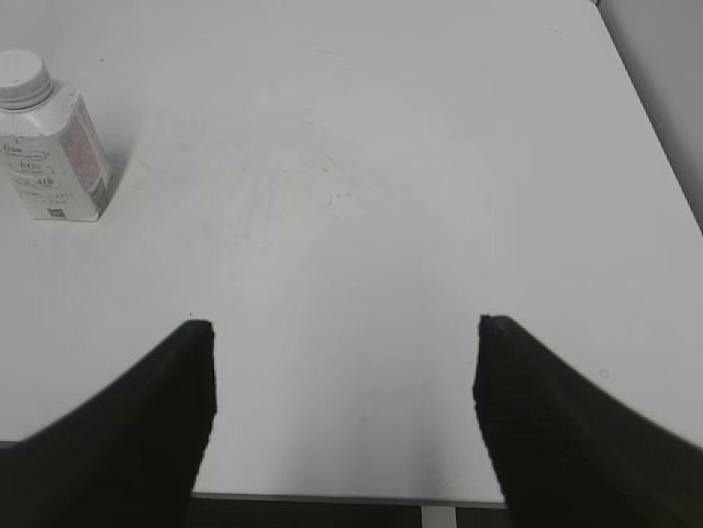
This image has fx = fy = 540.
Give me the range from the camera to the spot at [644, 457].
69 millimetres
Which is further off, the spot at [526, 422] or the spot at [377, 166]?
the spot at [377, 166]
How far from the camera would you say the spot at [320, 128] is?
509 millimetres
The spot at [182, 375] and the spot at [342, 176]: which is further from the camera?
the spot at [342, 176]
Let me know the depth of the spot at [296, 136].
500 millimetres
Measure how far the spot at [377, 166] and the spot at [526, 422] are from each other.
402 millimetres
need distance the spot at [182, 375] to the spot at [644, 457]
73 millimetres
